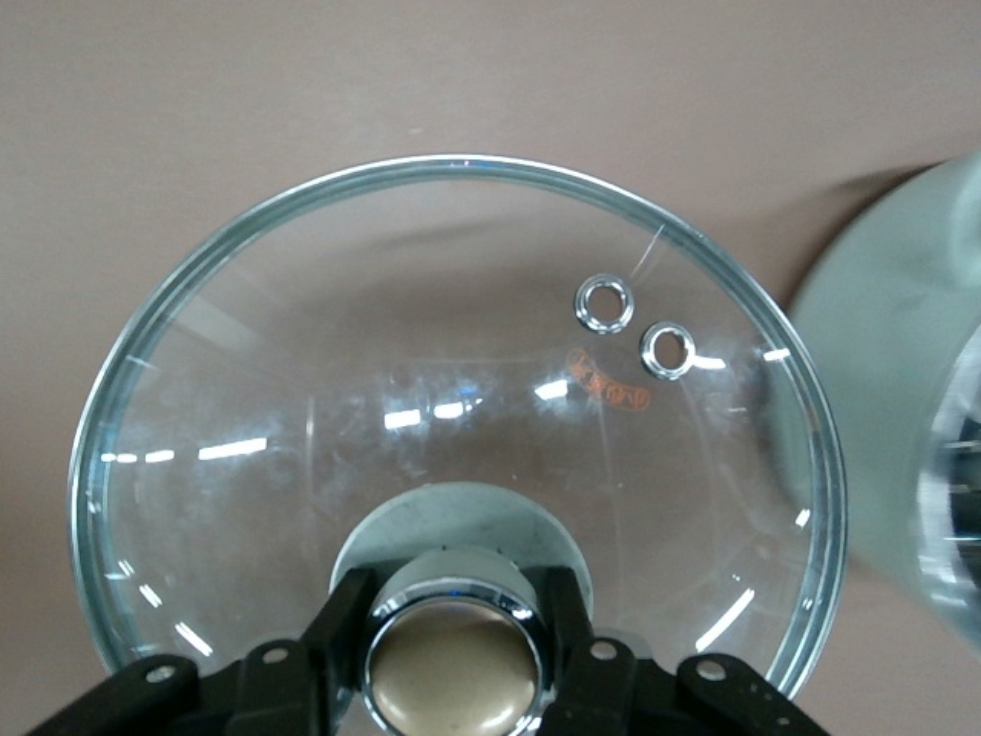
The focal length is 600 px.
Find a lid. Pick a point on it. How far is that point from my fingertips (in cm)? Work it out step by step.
Where the fingertips would meet: pixel (458, 599), depth ≈ 16.4 cm
Lid: pixel (410, 322), depth ≈ 27.2 cm
Forward = object depth − fingertip depth = 27.2 − 16.4 = 10.8 cm
Right of the fingertips ≈ -2.9 cm
Down from the fingertips ≈ -8.6 cm
Straight-line distance = √(forward² + right² + down²) = √(10.8² + (-2.9)² + (-8.6)²) = 14.1 cm
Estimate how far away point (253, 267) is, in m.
0.229
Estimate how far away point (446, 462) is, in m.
0.279
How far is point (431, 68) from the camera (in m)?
0.299
